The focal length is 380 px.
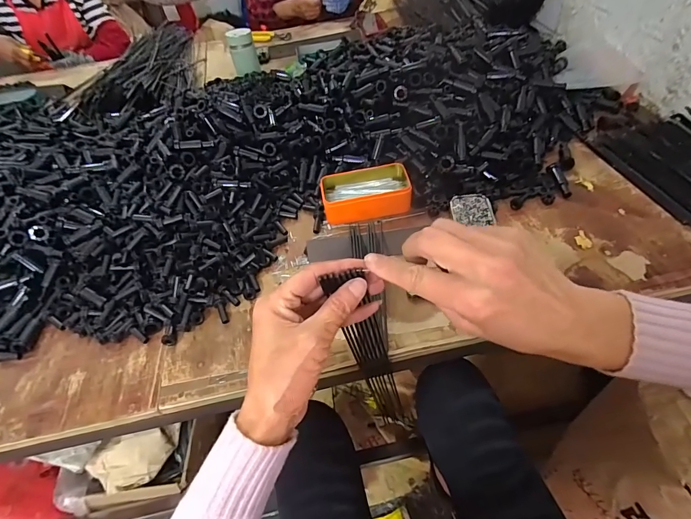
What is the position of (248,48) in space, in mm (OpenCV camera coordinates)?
(-236, -512, 914)

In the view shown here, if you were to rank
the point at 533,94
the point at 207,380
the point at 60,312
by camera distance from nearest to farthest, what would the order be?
the point at 207,380
the point at 60,312
the point at 533,94

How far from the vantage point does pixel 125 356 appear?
50.3cm

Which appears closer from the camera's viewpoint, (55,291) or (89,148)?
(55,291)

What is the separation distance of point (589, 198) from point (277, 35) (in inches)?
38.31

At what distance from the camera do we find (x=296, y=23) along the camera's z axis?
119.5 centimetres

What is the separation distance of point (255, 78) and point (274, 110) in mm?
172

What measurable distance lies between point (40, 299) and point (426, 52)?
2.495ft

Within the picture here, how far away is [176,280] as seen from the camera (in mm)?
539

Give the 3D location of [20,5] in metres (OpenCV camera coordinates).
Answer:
(-1.026, -0.800, 1.187)

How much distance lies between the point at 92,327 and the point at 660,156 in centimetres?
88.9

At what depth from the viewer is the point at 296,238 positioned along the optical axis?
611 mm

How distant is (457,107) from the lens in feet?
2.179

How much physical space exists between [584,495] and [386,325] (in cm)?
54.0

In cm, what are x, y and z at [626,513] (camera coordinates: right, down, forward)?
(45.2, 40.9, 60.5)

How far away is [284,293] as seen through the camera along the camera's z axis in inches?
11.10

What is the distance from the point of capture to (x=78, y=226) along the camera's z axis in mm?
584

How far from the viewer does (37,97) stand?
96.2cm

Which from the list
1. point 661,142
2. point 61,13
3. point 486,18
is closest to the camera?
point 661,142

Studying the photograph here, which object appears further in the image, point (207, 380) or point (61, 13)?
point (61, 13)

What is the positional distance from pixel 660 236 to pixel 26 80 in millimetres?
1526

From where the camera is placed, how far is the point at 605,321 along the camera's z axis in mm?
247

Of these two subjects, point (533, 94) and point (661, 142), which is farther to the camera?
point (533, 94)
